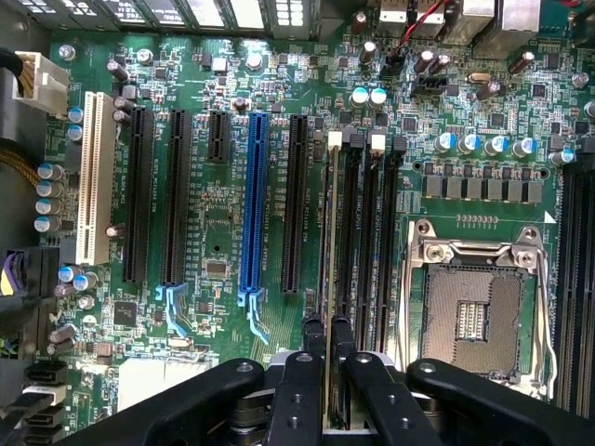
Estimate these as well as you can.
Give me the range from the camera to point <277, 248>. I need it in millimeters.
192 mm
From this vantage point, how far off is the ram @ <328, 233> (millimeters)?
187 mm
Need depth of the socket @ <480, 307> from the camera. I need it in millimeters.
189 mm
